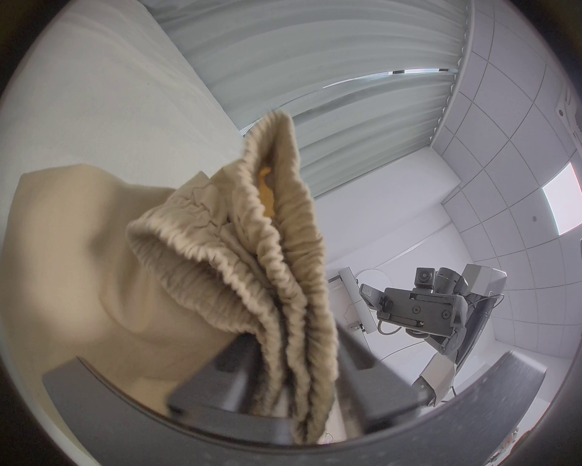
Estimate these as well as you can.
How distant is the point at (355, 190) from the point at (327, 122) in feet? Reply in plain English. The distance is about 3.6 feet.
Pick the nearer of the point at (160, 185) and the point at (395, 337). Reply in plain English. Should be the point at (160, 185).
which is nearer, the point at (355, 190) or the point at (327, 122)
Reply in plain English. The point at (327, 122).
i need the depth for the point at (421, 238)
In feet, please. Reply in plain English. The point at (421, 238) sits about 7.4 feet away.
